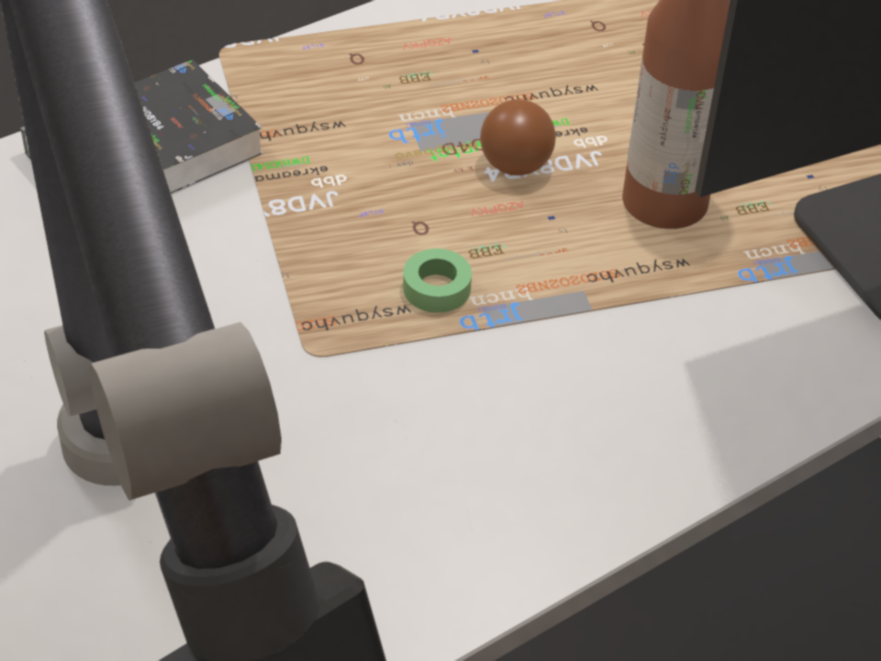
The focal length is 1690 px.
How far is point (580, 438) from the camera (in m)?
1.289
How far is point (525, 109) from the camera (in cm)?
145.5
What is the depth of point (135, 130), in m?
0.823
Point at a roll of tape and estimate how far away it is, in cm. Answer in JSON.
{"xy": [437, 294], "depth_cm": 136.3}
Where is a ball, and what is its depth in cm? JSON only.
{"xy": [518, 137], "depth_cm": 144.7}
